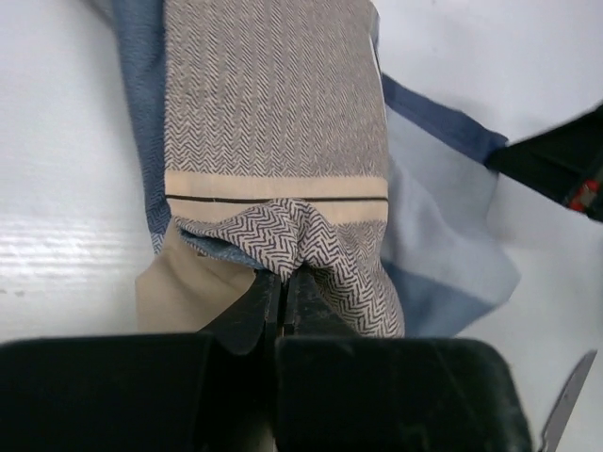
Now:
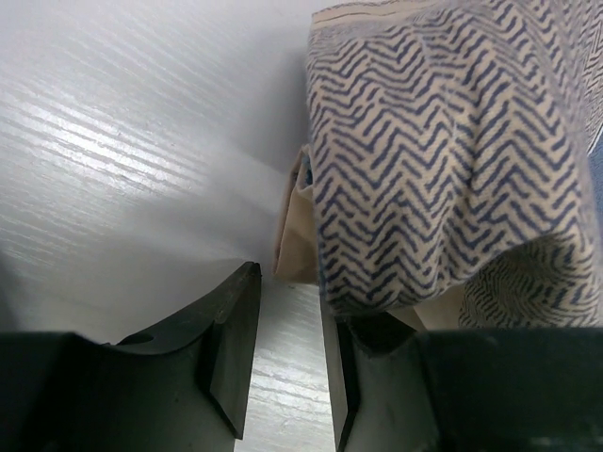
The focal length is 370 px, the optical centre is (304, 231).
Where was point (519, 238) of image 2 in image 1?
moved
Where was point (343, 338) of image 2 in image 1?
on the gripper
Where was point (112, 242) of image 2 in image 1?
out of view
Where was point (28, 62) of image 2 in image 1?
out of view
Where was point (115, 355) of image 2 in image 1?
on the gripper
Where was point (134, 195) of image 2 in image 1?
out of view
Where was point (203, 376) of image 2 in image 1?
on the gripper
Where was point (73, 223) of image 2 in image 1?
out of view
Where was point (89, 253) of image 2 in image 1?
out of view
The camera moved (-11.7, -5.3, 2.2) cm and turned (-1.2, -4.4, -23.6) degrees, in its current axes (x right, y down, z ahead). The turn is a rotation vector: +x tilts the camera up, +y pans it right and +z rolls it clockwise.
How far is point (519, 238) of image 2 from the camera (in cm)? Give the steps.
Match in image 1: it moved, so can't triangulate
Depth by eye ≈ 5.2 cm
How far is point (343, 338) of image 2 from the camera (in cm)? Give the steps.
Match in image 1: it moves with the camera, so can't triangulate
Depth by eye ≈ 9.1 cm
